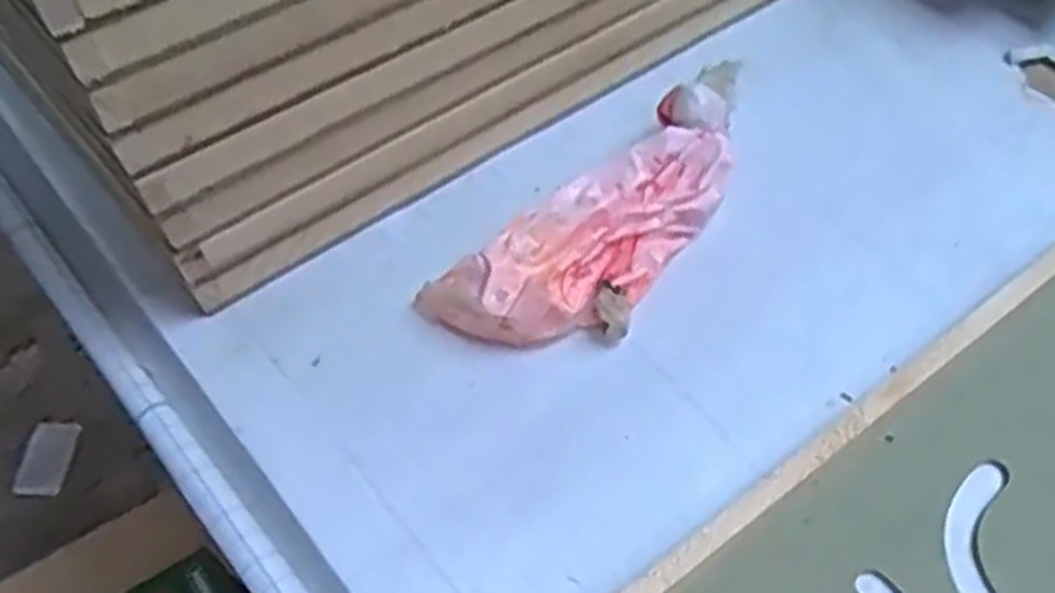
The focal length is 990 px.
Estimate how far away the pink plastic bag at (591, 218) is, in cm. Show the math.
Edge pixels: (420, 315), (739, 62)
Real size ≈ 14.8 cm
Size in the image = sqrt((739 - 420)^2 + (315 - 62)^2) = 407 px
Distance = focal length * real size / size in the image = 990 * 14.8 / 407 = 36.0 cm
